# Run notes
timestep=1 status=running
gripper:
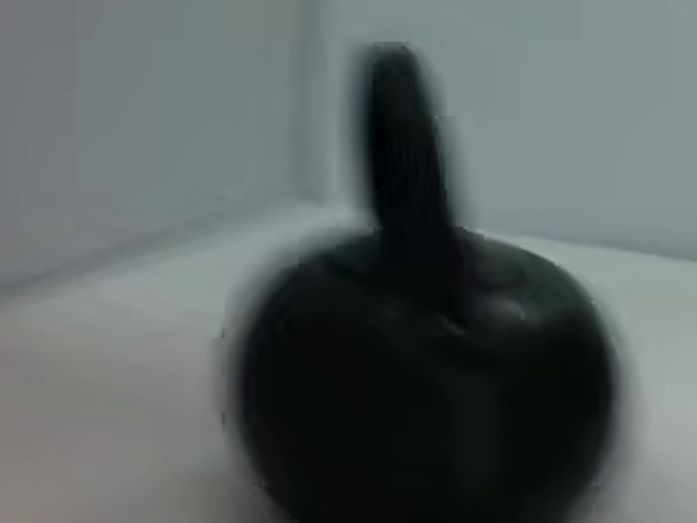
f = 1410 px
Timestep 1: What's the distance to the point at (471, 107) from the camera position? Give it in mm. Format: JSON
{"estimate_mm": 901}
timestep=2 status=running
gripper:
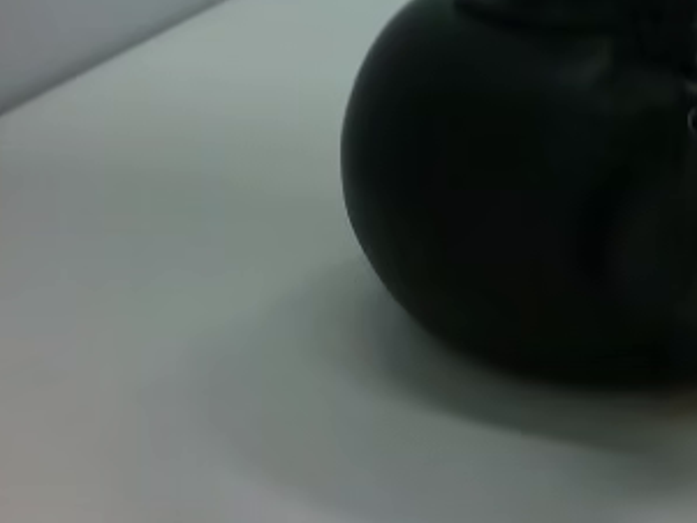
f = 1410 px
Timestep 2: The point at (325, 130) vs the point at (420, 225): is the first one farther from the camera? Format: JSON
{"estimate": true}
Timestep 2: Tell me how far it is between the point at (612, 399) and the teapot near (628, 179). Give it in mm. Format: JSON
{"estimate_mm": 69}
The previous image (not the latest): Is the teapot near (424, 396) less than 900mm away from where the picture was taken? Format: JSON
{"estimate": true}
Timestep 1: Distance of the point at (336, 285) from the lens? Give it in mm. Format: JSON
{"estimate_mm": 442}
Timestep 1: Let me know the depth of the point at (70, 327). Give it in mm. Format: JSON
{"estimate_mm": 668}
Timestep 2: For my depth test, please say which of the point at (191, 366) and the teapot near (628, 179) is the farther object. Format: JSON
{"estimate": "point at (191, 366)"}
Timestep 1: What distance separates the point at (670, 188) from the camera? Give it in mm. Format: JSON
{"estimate_mm": 856}
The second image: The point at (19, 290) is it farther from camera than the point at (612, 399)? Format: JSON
{"estimate": true}
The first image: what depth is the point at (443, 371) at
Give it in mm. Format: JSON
{"estimate_mm": 411}
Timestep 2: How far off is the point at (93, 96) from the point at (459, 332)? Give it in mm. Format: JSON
{"estimate_mm": 278}
